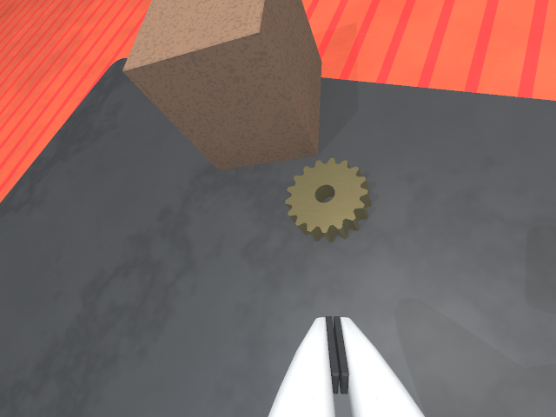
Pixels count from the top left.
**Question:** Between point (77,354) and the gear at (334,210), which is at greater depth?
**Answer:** Point (77,354).

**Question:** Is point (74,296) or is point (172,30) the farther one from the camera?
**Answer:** Point (74,296).

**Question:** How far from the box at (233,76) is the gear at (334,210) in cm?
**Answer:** Approximately 9.1 cm.

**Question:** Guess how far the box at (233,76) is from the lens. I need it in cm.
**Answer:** Approximately 17.8 cm.

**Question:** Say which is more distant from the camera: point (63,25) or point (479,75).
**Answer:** Point (63,25).

